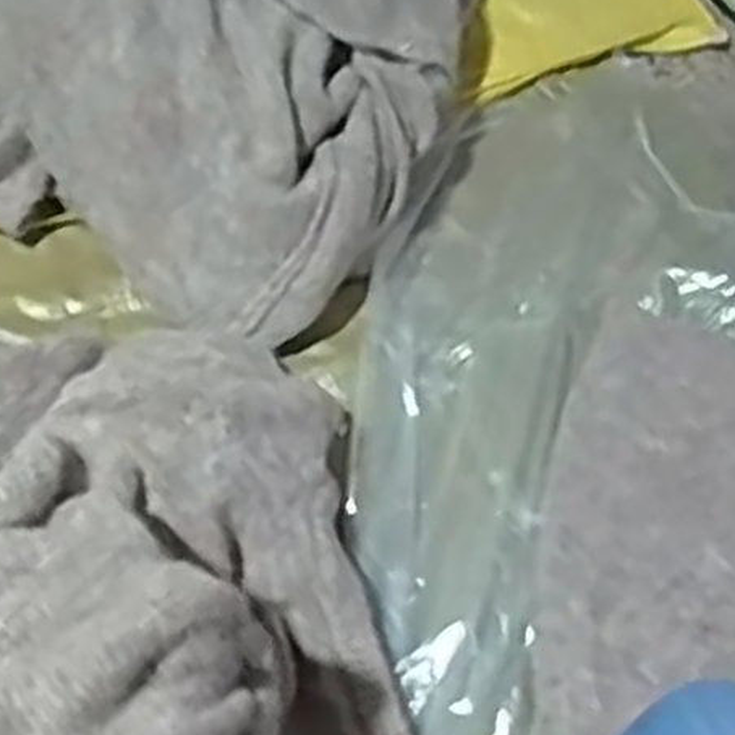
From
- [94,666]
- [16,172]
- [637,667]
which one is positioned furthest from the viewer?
[16,172]

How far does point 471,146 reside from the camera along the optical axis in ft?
3.940

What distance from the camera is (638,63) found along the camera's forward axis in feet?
4.123

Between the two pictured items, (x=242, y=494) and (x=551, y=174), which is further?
(x=551, y=174)

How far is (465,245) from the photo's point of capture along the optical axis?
113.6 cm

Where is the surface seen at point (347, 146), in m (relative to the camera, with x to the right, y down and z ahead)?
(-0.017, -0.194, 1.068)

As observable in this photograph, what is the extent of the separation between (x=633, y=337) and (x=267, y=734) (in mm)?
524

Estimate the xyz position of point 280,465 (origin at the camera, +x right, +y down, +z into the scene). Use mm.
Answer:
(-64, 72, 920)

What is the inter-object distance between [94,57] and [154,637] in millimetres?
551

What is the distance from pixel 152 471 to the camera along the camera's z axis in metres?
0.876

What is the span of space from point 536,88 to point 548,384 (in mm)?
353

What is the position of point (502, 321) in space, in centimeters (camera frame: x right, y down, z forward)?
(11.9, -4.1, 107.4)

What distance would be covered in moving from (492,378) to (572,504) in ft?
0.459

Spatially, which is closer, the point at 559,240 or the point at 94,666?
the point at 94,666

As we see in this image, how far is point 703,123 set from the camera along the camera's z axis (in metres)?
1.202

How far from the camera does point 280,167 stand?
3.401 ft

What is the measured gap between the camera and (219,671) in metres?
0.677

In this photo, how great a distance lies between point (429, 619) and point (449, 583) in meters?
0.032

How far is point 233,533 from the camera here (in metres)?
0.895

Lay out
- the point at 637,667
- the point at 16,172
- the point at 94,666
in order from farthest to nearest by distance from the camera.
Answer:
1. the point at 16,172
2. the point at 637,667
3. the point at 94,666

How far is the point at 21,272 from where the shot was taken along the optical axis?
1129 millimetres

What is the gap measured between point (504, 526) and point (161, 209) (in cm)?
39.7
